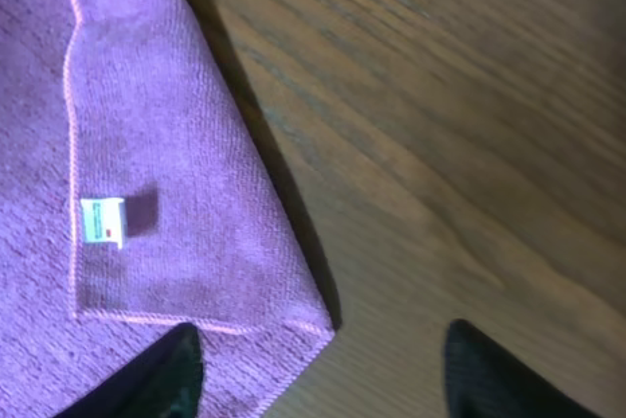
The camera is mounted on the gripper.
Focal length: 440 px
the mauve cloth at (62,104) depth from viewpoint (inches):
8.4
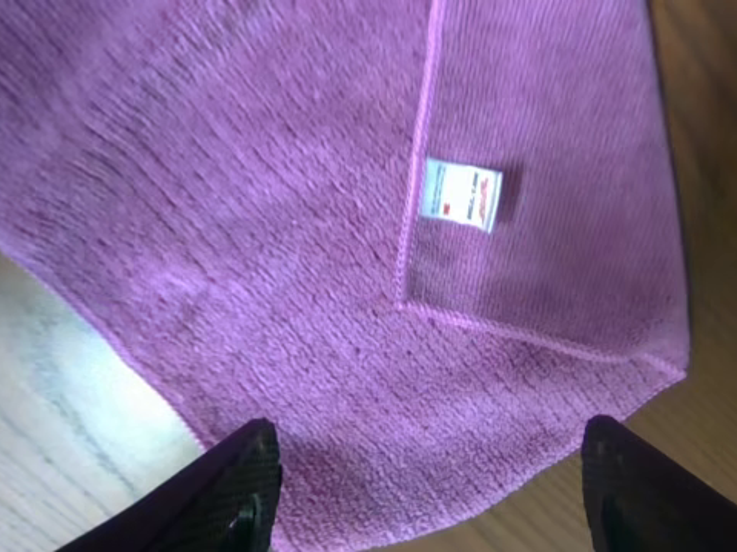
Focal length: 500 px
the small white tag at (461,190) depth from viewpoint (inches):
7.4
